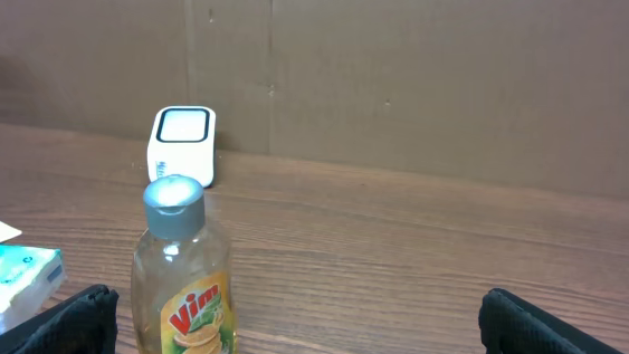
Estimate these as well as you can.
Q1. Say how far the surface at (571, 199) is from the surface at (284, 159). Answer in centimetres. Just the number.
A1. 46.8

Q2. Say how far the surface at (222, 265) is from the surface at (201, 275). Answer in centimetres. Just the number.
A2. 1.7

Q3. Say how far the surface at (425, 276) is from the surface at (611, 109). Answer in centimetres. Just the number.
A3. 40.3

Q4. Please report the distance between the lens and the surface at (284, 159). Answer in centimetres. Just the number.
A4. 64.1

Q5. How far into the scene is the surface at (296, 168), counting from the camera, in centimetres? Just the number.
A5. 61.0

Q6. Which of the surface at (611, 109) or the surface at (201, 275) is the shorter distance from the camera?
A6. surface at (201, 275)

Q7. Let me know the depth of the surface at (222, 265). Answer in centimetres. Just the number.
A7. 21.9

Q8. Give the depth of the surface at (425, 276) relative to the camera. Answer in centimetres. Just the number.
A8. 38.8

